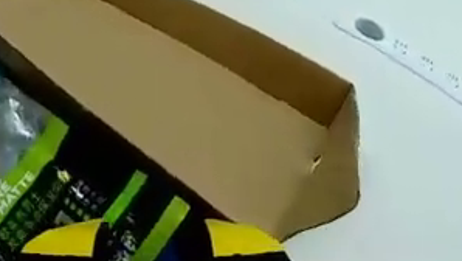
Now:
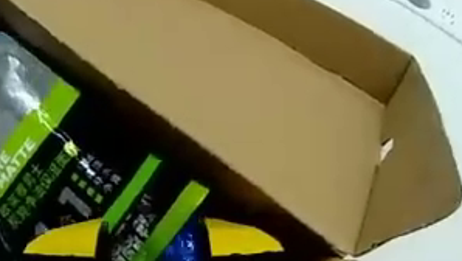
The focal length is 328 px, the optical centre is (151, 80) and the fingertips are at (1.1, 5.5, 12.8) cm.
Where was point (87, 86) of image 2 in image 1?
[59, 107]
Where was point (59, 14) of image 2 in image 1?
[37, 45]
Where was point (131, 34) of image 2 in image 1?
[97, 65]
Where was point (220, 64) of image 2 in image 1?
[174, 92]
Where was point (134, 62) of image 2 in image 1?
[101, 85]
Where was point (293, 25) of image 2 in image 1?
[246, 58]
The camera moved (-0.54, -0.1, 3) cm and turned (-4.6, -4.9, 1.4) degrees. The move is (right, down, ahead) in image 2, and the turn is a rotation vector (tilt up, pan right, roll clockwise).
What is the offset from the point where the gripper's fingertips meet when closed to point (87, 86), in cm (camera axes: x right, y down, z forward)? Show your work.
Match in image 1: (59, 107)
Lens distortion: small
With the camera's turn undone = (59, 107) rotated by (4.6, 4.9, -1.4) degrees = (89, 82)
Shift in y = 82 - 86 = -4 px, too small to triangulate
Depth: about 15.1 cm
Right of the camera = (x - centre x) * depth / focal length = (87 - 151) * 15.1 / 328 = -2.9 cm
Down from the camera = (y - centre y) * depth / focal length = (86 - 80) * 15.1 / 328 = 0.3 cm
Offset = (right, down, depth) - fingertips = (-2.9, 0.3, 15.1) - (1.1, 5.5, 12.8) = (-4.0, -5.2, 2.3) cm
Between the fingers? no
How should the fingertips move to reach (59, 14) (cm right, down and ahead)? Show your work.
Match in image 1: (37, 45)
Lens distortion: small
With the camera's turn undone = (37, 45) rotated by (4.6, 4.9, -1.4) degrees = (65, 22)
Shift in y = 22 - 14 = 8 px, too small to triangulate
Depth: about 17.3 cm
Right of the camera: about -5.0 cm
Down from the camera: about -3.6 cm
Offset = (right, down, depth) - fingertips = (-5.0, -3.6, 17.3) - (1.1, 5.5, 12.8) = (-6.1, -9.1, 4.5) cm
Between the fingers? no
